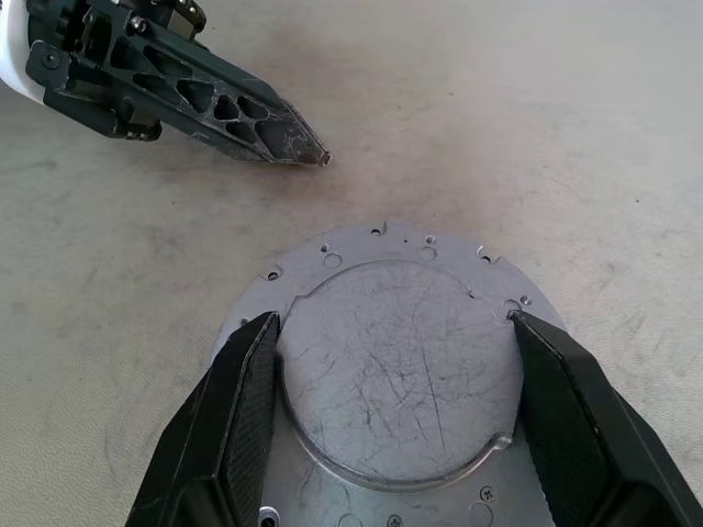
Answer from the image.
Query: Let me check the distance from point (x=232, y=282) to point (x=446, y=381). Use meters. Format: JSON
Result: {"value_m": 0.084}
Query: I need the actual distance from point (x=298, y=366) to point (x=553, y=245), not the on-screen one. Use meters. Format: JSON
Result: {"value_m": 0.107}
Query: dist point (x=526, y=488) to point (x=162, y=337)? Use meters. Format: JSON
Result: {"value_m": 0.108}
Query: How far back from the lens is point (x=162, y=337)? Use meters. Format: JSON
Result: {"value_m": 0.135}
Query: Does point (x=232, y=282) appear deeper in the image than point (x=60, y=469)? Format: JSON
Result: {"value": true}
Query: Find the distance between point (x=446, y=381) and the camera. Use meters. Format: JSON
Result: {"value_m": 0.094}
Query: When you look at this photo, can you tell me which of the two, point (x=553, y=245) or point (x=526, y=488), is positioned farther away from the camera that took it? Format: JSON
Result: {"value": "point (x=553, y=245)"}
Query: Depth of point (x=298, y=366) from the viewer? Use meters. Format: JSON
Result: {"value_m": 0.098}
